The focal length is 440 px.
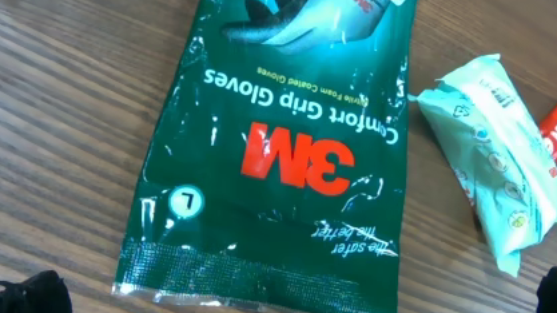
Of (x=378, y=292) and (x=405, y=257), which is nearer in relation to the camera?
(x=378, y=292)

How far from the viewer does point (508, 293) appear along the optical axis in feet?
0.876

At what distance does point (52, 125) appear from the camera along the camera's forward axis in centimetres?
20.9

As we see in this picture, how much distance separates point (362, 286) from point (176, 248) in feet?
0.311

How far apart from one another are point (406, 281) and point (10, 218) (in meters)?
0.202

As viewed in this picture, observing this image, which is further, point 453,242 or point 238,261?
point 453,242

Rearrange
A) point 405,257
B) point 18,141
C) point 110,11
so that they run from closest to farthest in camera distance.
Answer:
point 18,141
point 110,11
point 405,257

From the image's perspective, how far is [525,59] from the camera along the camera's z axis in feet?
1.042

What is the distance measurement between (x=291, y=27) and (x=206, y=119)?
72 mm

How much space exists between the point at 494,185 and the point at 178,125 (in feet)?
0.588

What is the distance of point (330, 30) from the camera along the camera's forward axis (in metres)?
0.246

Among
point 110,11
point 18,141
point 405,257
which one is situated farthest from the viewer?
point 405,257

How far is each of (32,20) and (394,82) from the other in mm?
192

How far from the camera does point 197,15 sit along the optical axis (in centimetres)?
23.2

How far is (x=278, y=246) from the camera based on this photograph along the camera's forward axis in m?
0.215

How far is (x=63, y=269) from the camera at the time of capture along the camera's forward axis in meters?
0.199

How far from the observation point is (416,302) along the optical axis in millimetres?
246

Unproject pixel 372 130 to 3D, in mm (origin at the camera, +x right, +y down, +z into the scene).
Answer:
(53, -15, 240)

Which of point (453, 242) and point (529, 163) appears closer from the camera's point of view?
point (529, 163)

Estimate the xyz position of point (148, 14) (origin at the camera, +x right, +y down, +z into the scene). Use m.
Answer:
(-0.069, -0.076, 0.234)

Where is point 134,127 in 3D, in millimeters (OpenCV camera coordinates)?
(-71, -14, 220)

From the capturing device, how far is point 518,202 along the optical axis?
0.776 feet

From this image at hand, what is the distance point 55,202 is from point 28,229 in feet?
0.049
